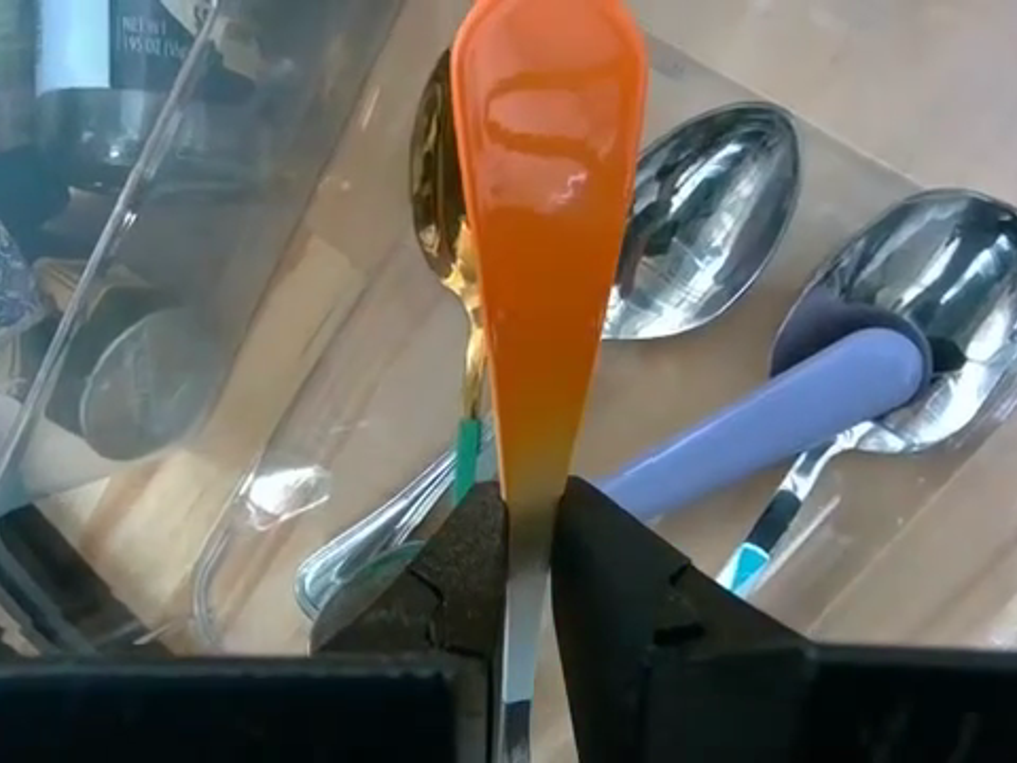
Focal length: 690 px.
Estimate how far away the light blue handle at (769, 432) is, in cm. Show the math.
True size ~ 1.6 cm
Edge pixels: (748, 394), (783, 458)
Size in pixels = sqrt((783 - 748)**2 + (458 - 394)**2) = 73 px
Distance from the camera = focal length * true size / size in pixels = 690 * 1.6 / 73 = 15.1 cm
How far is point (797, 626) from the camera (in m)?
0.166
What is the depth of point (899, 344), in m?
0.141
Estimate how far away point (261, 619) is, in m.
0.220
